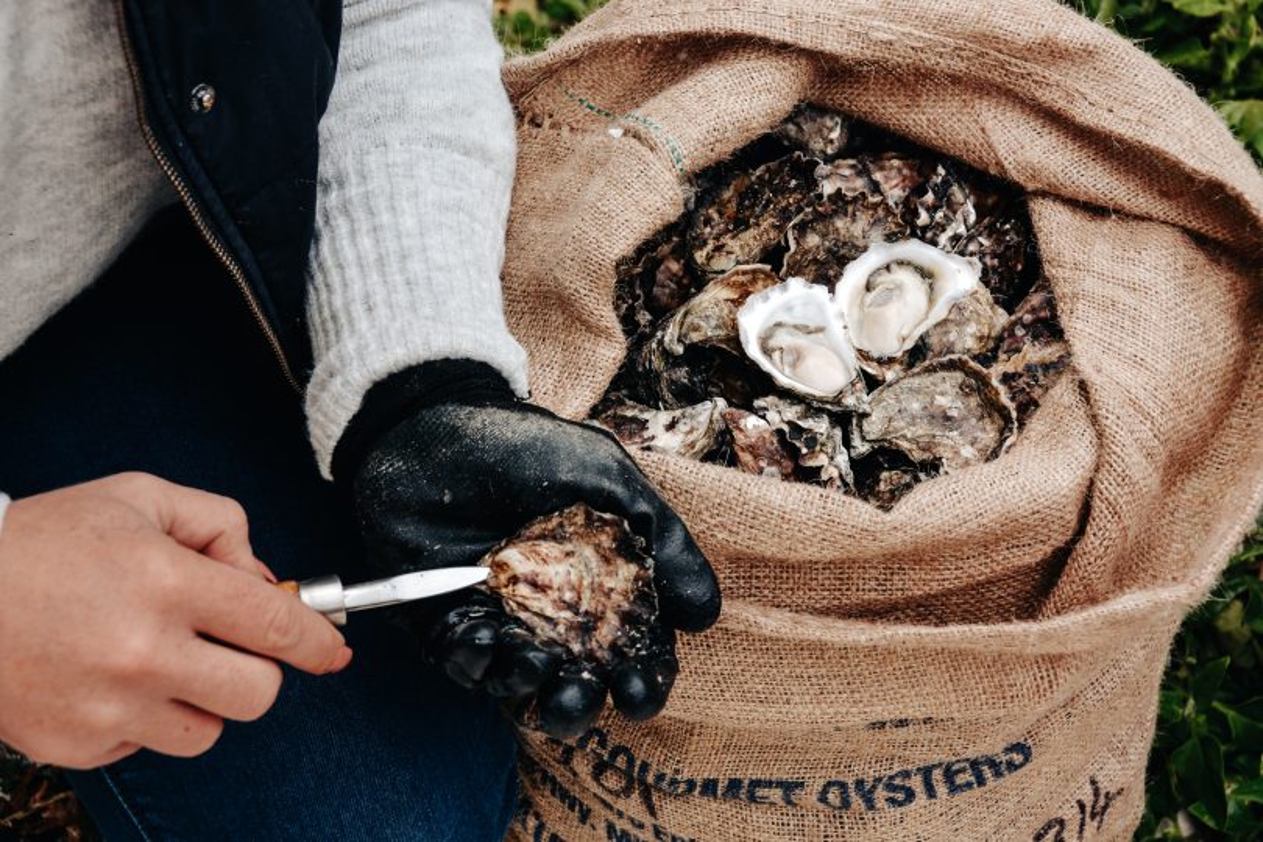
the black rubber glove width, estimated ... 118 millimeters
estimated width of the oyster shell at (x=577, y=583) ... 73 millimeters
